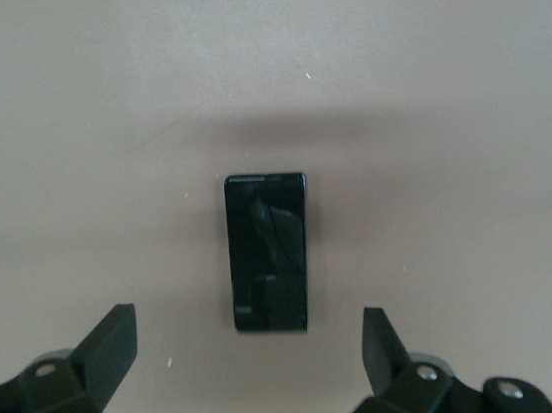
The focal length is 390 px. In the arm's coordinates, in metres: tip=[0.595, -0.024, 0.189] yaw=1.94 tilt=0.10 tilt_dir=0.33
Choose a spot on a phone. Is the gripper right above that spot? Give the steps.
Phone: at (263, 203)
Going straight down, the gripper lands at: (264, 200)
Offset right in the picture: about -0.001 m
Offset up in the picture: about -0.003 m
Picture right, in the arm's axes = (cos(yaw), sin(yaw)) = (cos(1.94), sin(1.94)) = (-0.361, 0.933)
Picture up, in the arm's axes = (-sin(yaw), cos(yaw)) = (-0.933, -0.361)
Move = offset right * picture right + offset up * picture up = -0.001 * (-0.361, 0.933) + (-0.003) * (-0.933, -0.361) = (0.003, 0.000) m
Target = tip + move = (0.595, -0.024) + (0.003, 0.000) = (0.598, -0.024) m
Distance to move = sqrt(0.003^2 + 0.000^2) = 0.003 m
Lined up (within 0.02 m)? 0.003 < 0.02, so yes
